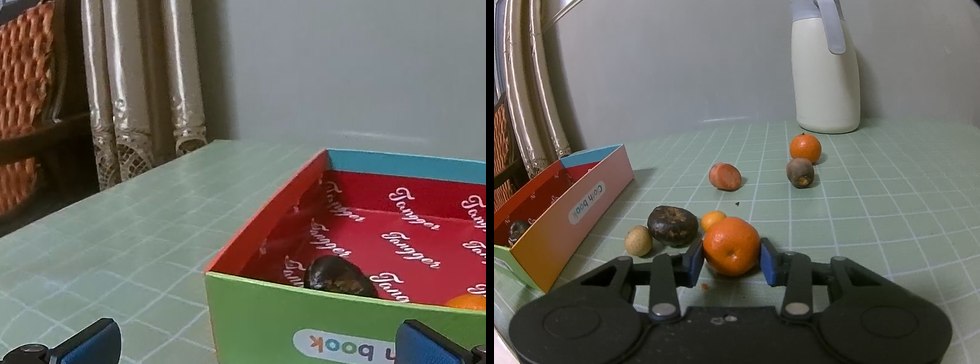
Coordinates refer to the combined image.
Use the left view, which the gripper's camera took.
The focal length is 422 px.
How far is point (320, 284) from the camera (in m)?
0.227
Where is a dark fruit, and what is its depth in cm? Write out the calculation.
Location: (339, 277)
Edge pixels: (306, 269), (369, 279)
Size in the image = √((369 - 306)² + (279 - 269)²) = 64 px
True size ≈ 3.8 cm
Depth = focal length · true size / size in the image = 422 · 3.8 / 64 = 25.1 cm
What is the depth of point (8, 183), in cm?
84.3
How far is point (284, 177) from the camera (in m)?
0.506
